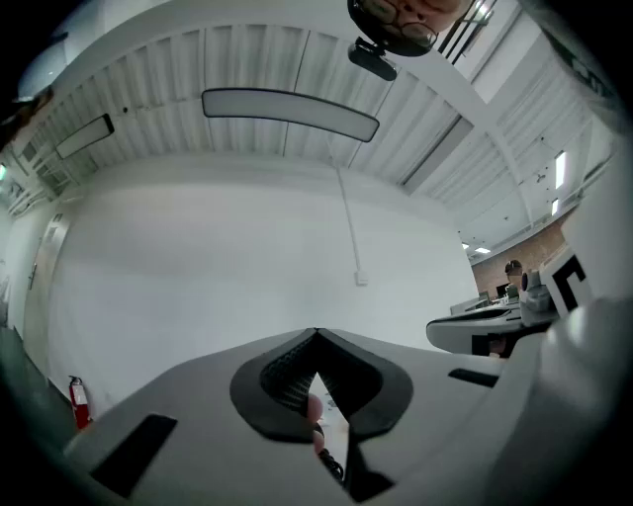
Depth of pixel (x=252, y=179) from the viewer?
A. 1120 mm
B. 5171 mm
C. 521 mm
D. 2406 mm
A
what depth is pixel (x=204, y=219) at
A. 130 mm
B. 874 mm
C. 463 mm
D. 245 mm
B
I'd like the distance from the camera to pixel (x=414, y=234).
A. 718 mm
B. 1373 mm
B
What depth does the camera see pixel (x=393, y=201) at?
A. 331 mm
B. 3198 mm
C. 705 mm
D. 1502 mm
D
